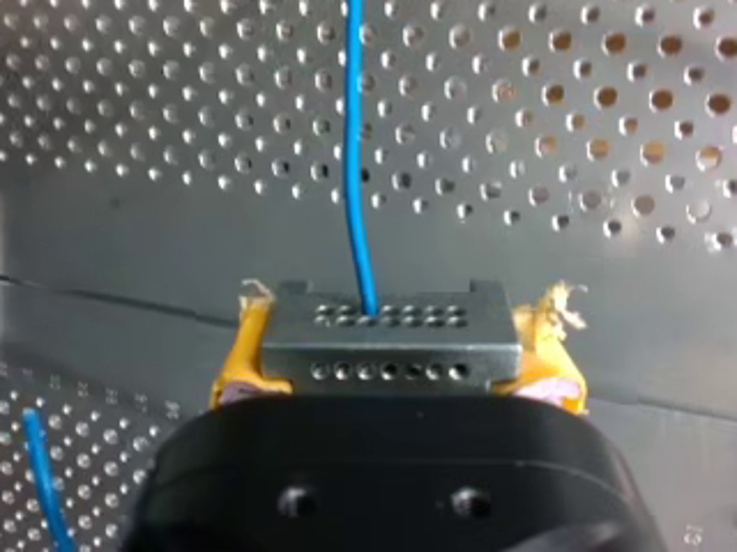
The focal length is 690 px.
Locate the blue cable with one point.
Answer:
(355, 150)

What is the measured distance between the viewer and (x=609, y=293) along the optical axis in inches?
10.98

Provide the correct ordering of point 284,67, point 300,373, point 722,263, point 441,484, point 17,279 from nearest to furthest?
point 441,484 → point 300,373 → point 722,263 → point 284,67 → point 17,279

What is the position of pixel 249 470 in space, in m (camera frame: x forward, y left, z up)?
(0.078, 0.013, -0.022)

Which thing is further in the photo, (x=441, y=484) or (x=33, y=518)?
(x=33, y=518)

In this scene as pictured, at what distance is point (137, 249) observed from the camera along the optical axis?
1.202ft

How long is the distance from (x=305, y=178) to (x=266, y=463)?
0.253 metres

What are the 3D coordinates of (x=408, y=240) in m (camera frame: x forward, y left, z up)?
(0.308, -0.018, 0.016)

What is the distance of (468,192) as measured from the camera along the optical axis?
11.59 inches

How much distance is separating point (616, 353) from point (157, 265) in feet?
0.750

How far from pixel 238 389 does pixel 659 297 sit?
20.9 cm

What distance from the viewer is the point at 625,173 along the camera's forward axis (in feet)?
0.889

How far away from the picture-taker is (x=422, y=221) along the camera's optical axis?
0.999ft

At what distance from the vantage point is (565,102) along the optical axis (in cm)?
27.4

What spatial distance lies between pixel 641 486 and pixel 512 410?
0.232m

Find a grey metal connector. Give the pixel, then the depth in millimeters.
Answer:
[385, 334], 114 millimeters

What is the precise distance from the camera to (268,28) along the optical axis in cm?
31.8

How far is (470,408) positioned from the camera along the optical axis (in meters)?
0.088

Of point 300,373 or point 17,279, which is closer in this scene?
point 300,373
